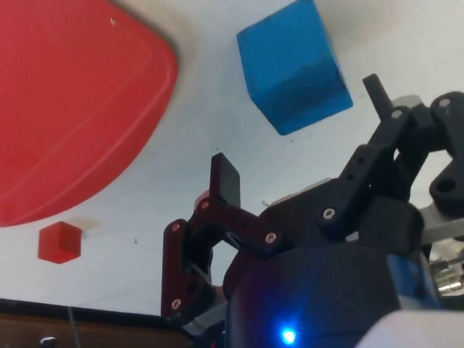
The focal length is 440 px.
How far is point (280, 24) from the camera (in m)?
0.252
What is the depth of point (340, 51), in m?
0.294
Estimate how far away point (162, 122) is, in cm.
32.7
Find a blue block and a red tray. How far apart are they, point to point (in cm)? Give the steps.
Blue block: at (295, 83), depth ≈ 24.0 cm
Red tray: at (88, 75), depth ≈ 27.3 cm
Difference across the image ≈ 12.3 cm
Depth difference = 27.3 − 24.0 = 3.3 cm
Distance = √(difference across the image² + depth difference²) = √(12.3² + 3.3²) = 12.7 cm
